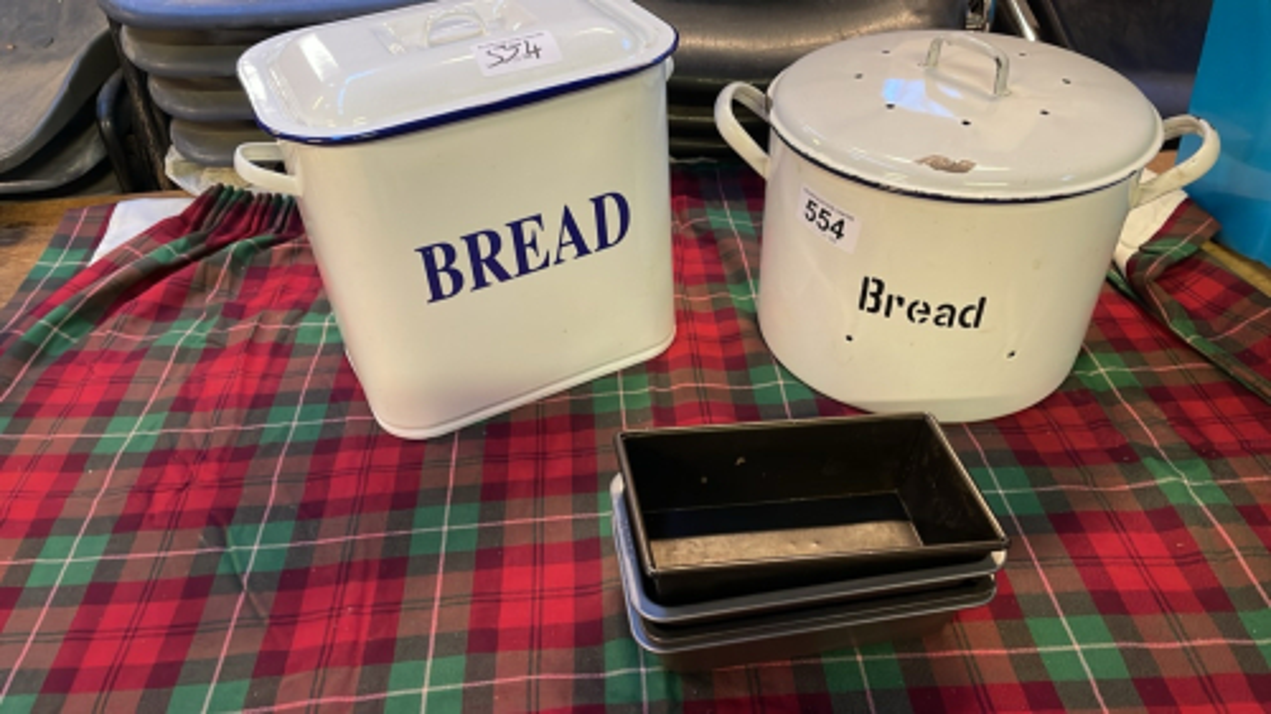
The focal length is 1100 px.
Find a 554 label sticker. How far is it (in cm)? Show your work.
Location: (517, 54)
Edge pixels: (476, 59), (557, 47)
Size in pixels = √((557 − 476)² + (59 − 47)²) = 82 px
Actual size ≈ 5.9 cm
Distance from the camera = focal length × actual size ÷ size in pixels = 1100 × 5.9 ÷ 82 = 79.1 cm
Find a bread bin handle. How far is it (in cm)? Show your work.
Location: (735, 125)
Edge pixels: (733, 82), (763, 176)
Size in pixels = √((763 − 733)² + (176 − 82)²) = 99 px
Actual size ≈ 8.3 cm
Distance from the camera = focal length × actual size ÷ size in pixels = 1100 × 8.3 ÷ 99 = 92.2 cm
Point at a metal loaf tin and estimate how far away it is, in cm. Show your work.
Location: (799, 506)
Edge pixels: (631, 511), (982, 501)
Size in pixels = √((982 − 631)² + (511 − 501)²) = 351 px
Actual size ≈ 25.8 cm
Distance from the camera = focal length × actual size ÷ size in pixels = 1100 × 25.8 ÷ 351 = 80.9 cm
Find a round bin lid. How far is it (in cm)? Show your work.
Location: (967, 115)
Edge pixels: (774, 100), (1160, 130)
Size in pixels = √((1160 − 774)² + (130 − 100)²) = 387 px
Actual size ≈ 28.4 cm
Distance from the camera = focal length × actual size ÷ size in pixels = 1100 × 28.4 ÷ 387 = 80.7 cm
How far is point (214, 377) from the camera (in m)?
0.98
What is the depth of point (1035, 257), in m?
0.81
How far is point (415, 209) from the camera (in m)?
0.80
